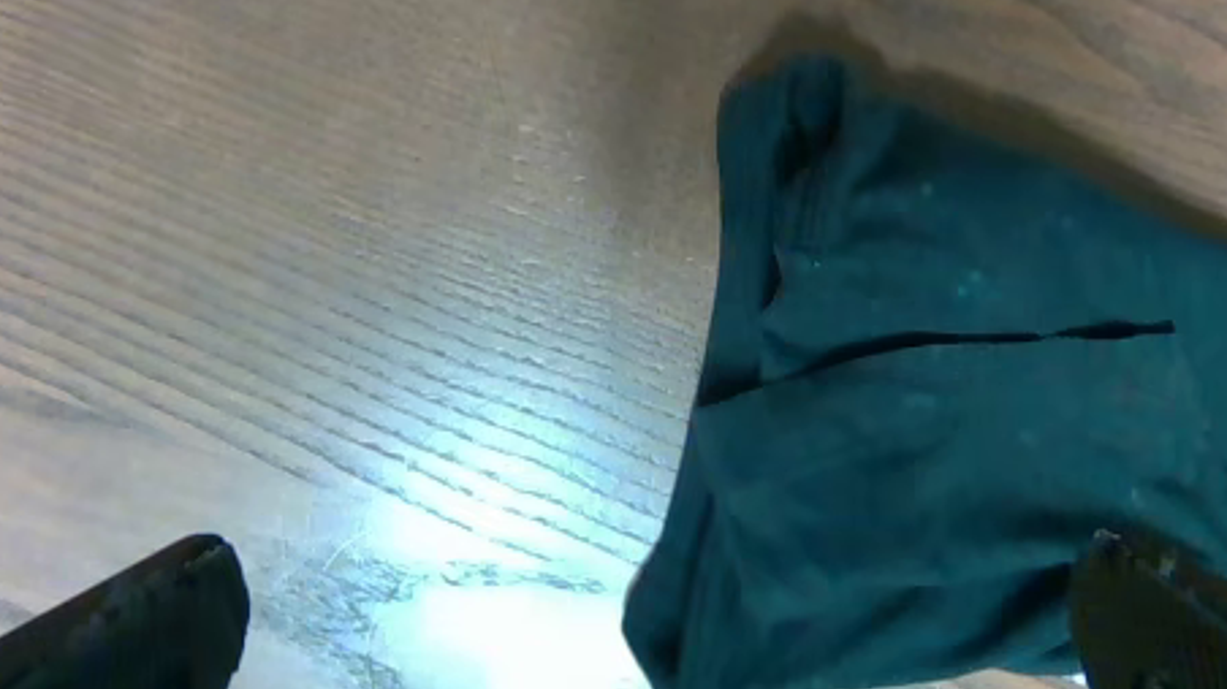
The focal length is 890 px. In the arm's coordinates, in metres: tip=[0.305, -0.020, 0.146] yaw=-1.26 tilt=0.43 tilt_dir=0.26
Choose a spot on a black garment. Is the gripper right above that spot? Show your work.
Black garment: pixel (1013, 372)
Going straight down, the gripper lands at: (646, 372)
Error right in the image ≈ 0.103 m
Error up in the image ≈ 0.001 m
Image right, in the arm's axes = (cos(yaw), sin(yaw)) = (cos(-1.26), sin(-1.26)) = (0.306, -0.952)
Image up, in the arm's axes = (-sin(yaw), cos(yaw)) = (0.952, 0.306)
Move = error right · image right + error up · image up = 0.103 · (0.306, -0.952) + 0.001 · (0.952, 0.306) = (0.032, -0.098) m
Target = tip + move = (0.305, -0.020) + (0.032, -0.098) = (0.337, -0.118) m
Distance to move = √(0.032² + (-0.098)²) = 0.103 m
Lined up (within 0.02 m)? 0.103 ≥ 0.02, so no
